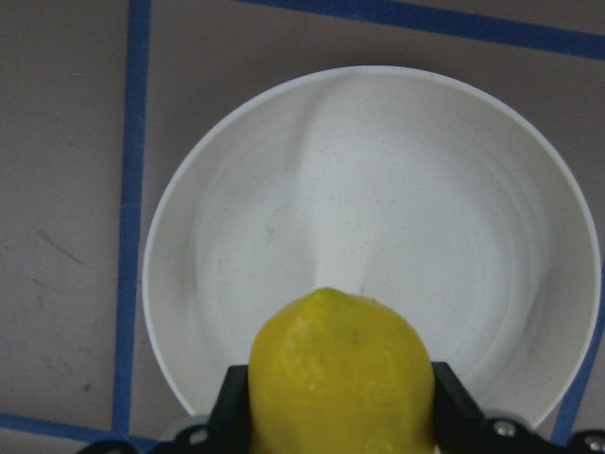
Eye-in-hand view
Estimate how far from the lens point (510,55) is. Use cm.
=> ~19 cm
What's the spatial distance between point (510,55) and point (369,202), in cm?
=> ~9 cm
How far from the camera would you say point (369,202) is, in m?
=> ~0.20 m
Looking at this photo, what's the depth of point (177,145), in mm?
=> ~205 mm
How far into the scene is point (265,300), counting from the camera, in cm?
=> ~22 cm
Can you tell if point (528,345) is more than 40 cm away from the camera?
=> Nope
